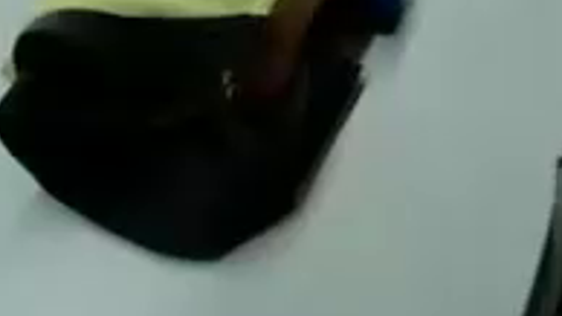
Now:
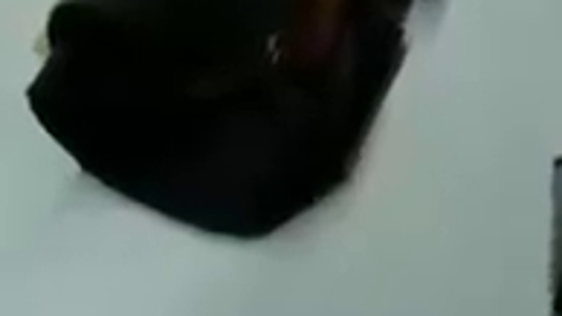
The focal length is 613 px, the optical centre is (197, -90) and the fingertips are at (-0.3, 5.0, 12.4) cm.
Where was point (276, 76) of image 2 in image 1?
[229, 110]
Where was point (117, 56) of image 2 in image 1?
[77, 85]
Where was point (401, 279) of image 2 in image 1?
[350, 306]
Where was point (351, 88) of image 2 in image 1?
[304, 123]
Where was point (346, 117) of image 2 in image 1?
[298, 150]
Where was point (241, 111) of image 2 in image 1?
[194, 143]
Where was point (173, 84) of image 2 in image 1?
[131, 113]
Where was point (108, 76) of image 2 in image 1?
[69, 104]
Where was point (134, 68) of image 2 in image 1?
[92, 96]
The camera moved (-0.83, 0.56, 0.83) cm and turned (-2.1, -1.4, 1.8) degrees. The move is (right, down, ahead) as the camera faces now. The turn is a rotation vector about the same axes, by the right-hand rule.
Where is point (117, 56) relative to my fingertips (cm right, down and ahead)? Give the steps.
Same point in image 1: (77, 85)
Lens distortion: too large to triangulate
Estimated depth ~ 22.4 cm
Right of the camera ~ -3.0 cm
Down from the camera ~ 5.5 cm
Offset = (right, down, depth) - fingertips = (-3.0, 5.5, 22.4) - (-0.3, 5.0, 12.4) = (-2.7, 0.5, 10.0) cm
Would closing now pinch that exact spot? no
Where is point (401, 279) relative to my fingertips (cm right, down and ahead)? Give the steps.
Same point in image 1: (350, 306)
Lens distortion: too large to triangulate
Estimated depth ~ 18.4 cm
Right of the camera ~ 7.4 cm
Down from the camera ~ 13.4 cm
Offset = (right, down, depth) - fingertips = (7.4, 13.4, 18.4) - (-0.3, 5.0, 12.4) = (7.7, 8.4, 6.0) cm
Would closing now pinch that exact spot? no
